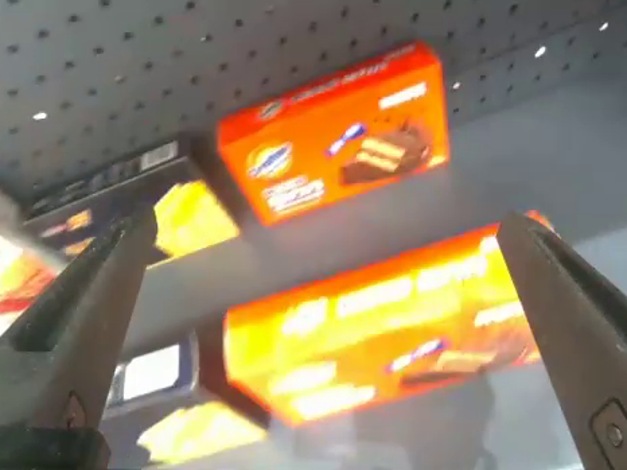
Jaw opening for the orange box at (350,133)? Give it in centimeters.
Best guess: 10.7 cm.
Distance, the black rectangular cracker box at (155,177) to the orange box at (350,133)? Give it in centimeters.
They're about 16.1 cm apart.
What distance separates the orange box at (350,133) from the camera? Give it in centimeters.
I'd say 35.6 cm.
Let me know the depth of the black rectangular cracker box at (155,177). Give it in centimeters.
I'd say 35.7 cm.
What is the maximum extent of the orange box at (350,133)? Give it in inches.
Around 7.0 in long.
